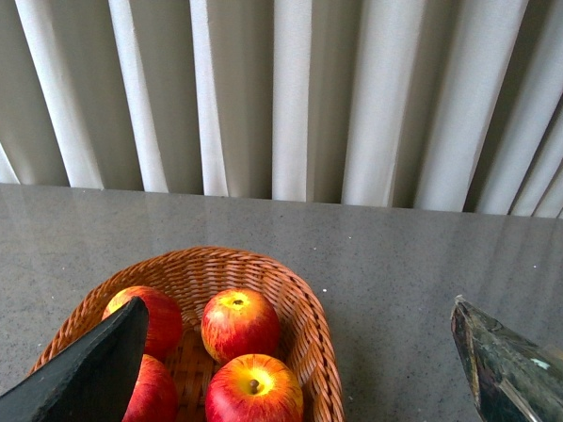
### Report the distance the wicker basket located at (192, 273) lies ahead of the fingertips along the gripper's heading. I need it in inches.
Looks like 10.6 in.

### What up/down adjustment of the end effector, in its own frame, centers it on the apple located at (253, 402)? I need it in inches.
The gripper should go 6.1 in down.

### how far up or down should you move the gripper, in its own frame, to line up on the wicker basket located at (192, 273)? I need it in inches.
Move the gripper 7.3 in down.

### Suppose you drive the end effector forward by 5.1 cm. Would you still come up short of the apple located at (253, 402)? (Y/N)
Y

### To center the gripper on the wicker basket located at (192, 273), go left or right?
My answer: left.

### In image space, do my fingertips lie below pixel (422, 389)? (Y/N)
N.

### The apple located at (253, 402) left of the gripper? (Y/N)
Y

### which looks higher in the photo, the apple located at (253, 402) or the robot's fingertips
In the photo, the robot's fingertips appear higher than the apple located at (253, 402).

